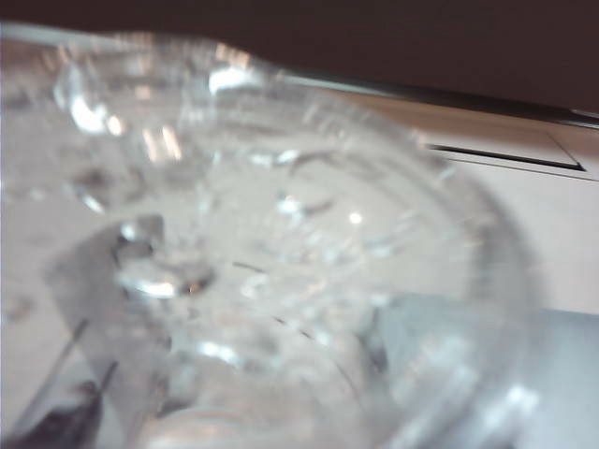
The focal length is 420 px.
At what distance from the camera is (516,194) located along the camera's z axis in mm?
354

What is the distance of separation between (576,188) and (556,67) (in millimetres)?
181

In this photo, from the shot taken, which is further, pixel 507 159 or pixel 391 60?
pixel 391 60

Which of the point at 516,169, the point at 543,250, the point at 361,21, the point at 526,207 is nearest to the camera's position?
the point at 543,250

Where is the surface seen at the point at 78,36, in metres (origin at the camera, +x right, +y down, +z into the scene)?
(-0.264, -0.218, 0.491)

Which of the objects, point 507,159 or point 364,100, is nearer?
point 507,159

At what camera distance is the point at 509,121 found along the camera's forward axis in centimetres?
50.8

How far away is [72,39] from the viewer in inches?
19.44

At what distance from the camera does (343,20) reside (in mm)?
462

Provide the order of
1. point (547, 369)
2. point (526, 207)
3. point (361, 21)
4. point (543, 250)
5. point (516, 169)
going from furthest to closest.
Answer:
point (361, 21) > point (516, 169) > point (526, 207) > point (543, 250) > point (547, 369)

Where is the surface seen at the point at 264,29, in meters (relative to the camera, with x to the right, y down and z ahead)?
(-0.048, -0.218, 0.473)

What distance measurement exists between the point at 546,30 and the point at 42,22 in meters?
0.558

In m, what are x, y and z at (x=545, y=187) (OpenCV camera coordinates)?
(0.207, -0.033, 0.373)

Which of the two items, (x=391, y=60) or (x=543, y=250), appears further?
(x=391, y=60)

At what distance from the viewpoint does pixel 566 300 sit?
24.7 centimetres

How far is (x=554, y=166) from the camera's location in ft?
1.351

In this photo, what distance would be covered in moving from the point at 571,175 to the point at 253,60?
13.67 inches

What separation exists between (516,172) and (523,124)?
0.474 ft

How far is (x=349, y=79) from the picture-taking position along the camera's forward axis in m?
0.502

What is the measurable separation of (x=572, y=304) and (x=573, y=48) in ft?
1.158

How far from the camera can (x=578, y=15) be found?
0.444 m

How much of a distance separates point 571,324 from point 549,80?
0.390 meters

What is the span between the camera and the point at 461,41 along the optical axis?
0.468 metres
